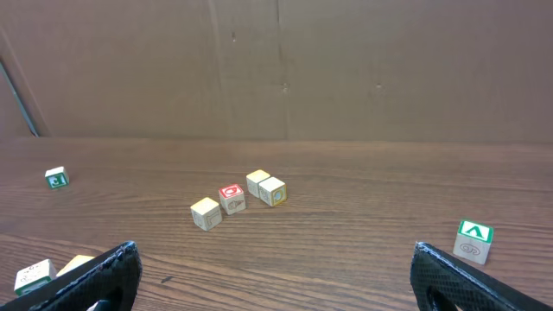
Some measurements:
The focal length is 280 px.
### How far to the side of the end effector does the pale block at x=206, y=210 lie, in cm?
left: 9.4

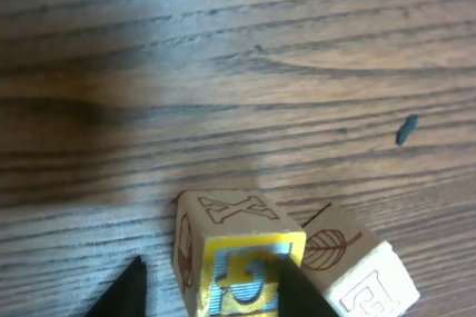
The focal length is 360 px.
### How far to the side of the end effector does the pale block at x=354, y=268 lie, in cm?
right: 4.6

